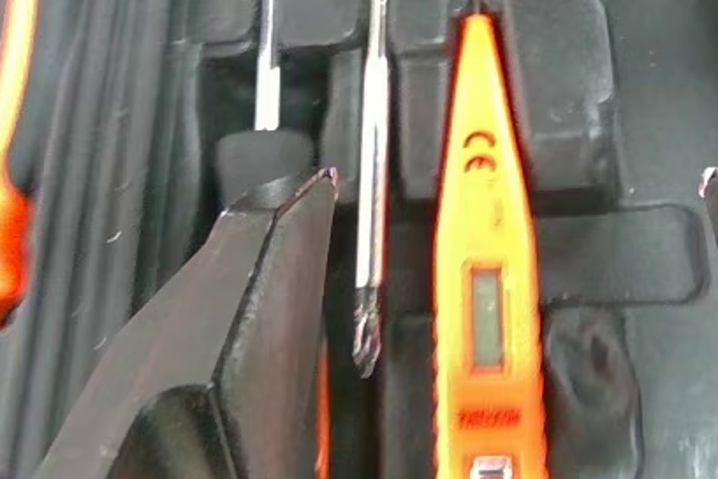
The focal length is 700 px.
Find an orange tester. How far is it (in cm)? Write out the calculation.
Pixel: (488, 333)
Endpoints: (435, 255), (536, 253)
Span in pixels = √((536 − 435)² + (255 − 253)²) = 101 px
True span ≈ 1.6 cm
Depth = focal length × true span / span in pixels = 700 × 1.6 / 101 = 11.1 cm
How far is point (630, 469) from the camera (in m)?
0.105
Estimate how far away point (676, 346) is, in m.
0.119
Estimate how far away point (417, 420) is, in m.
0.117
